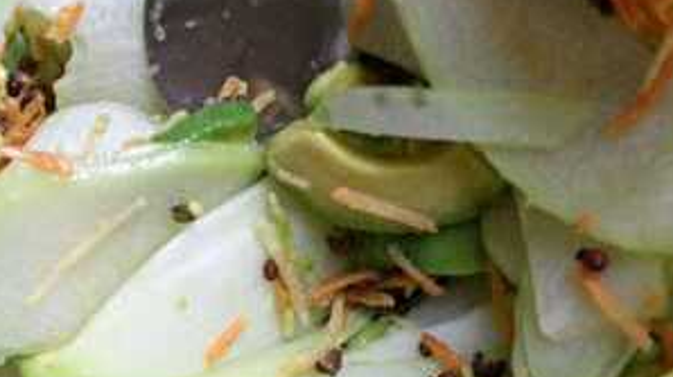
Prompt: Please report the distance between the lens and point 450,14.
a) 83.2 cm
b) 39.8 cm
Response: b) 39.8 cm

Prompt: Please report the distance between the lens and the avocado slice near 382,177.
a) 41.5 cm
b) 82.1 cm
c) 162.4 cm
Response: a) 41.5 cm

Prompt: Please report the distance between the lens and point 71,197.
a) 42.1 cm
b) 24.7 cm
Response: a) 42.1 cm

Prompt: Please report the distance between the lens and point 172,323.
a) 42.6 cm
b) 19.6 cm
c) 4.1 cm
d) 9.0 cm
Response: a) 42.6 cm

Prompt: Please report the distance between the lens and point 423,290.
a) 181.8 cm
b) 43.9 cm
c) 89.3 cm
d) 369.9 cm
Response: b) 43.9 cm

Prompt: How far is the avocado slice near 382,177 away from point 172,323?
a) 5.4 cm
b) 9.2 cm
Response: a) 5.4 cm

